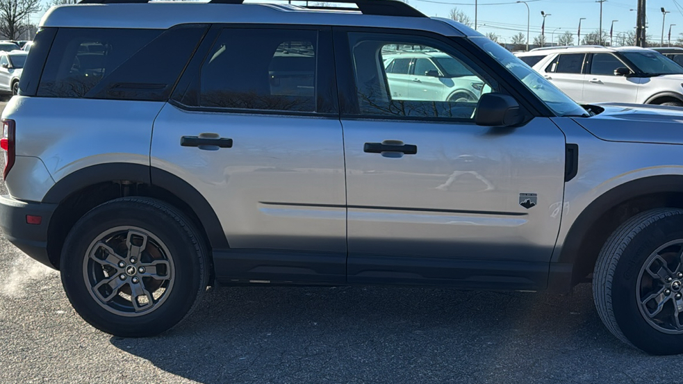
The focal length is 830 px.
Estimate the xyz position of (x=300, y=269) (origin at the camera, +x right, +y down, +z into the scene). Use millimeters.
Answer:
(-231, 442, 4695)

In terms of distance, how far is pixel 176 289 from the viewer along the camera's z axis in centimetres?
474

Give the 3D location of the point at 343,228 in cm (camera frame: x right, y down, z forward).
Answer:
(1, 21, 461)

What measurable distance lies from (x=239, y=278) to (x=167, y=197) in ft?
2.11

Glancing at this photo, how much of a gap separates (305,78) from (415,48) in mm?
650

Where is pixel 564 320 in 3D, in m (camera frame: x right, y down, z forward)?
(1.40, 0.81, 5.12)

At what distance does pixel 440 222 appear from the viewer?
177 inches

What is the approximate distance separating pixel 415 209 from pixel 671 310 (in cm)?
153

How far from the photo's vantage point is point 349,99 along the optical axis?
15.2 ft

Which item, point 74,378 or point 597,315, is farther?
point 597,315

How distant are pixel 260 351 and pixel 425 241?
111 centimetres

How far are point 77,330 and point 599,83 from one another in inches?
449

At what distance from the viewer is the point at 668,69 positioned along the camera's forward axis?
47.9ft

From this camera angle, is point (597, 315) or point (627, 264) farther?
point (597, 315)

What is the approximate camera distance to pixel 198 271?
4758mm

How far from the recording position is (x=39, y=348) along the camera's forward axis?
4.71 m

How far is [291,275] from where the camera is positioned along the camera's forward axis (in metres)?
4.72

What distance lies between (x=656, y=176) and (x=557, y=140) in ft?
1.86

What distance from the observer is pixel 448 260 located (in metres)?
4.54

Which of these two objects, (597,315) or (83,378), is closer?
(83,378)

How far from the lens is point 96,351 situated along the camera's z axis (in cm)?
468
